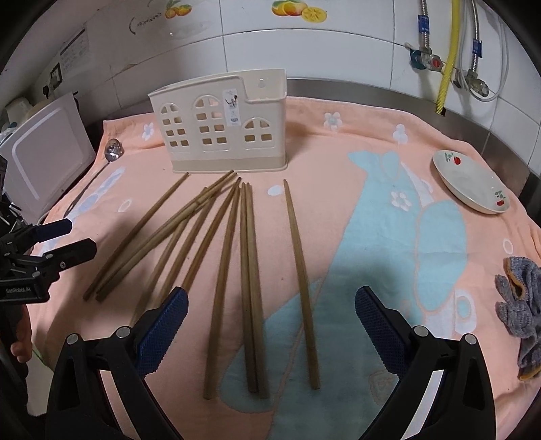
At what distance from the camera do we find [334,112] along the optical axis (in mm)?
335

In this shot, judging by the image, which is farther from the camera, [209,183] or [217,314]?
[209,183]

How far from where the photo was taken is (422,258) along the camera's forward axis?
178mm

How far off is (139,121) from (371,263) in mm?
552

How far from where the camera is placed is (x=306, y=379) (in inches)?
4.75

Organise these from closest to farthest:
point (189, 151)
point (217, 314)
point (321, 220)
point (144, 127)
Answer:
point (217, 314) < point (321, 220) < point (189, 151) < point (144, 127)

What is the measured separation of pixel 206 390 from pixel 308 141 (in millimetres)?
385

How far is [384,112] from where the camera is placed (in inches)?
12.13

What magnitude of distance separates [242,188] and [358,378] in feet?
0.796

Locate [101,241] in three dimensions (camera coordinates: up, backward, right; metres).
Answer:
(-0.015, -0.222, -0.235)

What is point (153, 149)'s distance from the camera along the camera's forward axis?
0.399m

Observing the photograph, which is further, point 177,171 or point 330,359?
point 177,171

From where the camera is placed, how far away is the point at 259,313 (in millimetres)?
157

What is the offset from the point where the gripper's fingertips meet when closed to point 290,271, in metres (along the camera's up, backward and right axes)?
(-0.001, -0.055, 0.018)

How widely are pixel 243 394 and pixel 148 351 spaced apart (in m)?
0.095

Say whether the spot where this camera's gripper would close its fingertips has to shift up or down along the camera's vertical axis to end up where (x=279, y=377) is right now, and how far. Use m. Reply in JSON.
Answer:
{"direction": "down", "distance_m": 0.070}

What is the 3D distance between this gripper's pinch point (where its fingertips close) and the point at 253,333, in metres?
0.049

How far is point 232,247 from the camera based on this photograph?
8.12 inches

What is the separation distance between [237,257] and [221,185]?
10.8 cm

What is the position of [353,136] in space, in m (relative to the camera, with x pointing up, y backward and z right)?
(0.184, -0.357, 0.164)

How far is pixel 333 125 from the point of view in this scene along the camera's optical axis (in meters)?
0.355

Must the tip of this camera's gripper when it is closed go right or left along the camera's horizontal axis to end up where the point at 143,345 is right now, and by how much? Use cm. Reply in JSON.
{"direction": "left", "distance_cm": 4.8}

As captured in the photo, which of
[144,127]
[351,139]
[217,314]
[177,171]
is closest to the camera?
[217,314]

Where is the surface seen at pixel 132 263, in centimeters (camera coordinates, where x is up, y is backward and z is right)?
(-3.7, -19.6, -15.4)

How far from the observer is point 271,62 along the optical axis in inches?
11.95

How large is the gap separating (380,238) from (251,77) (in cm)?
27.0

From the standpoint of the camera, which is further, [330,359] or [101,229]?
[101,229]
